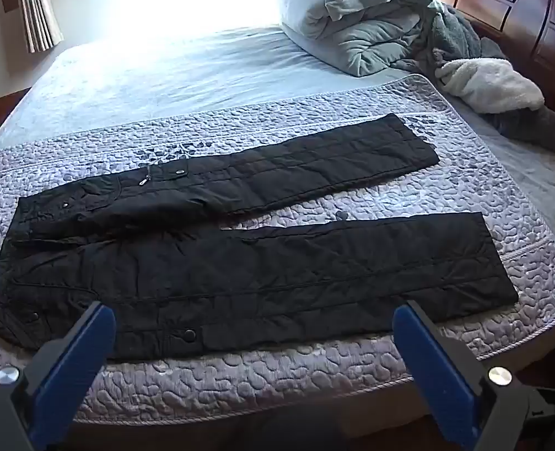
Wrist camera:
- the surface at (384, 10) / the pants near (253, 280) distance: 1.059 m
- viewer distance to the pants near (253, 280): 0.522 m
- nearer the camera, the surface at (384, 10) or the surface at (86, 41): the surface at (384, 10)
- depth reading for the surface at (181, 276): 0.515 m
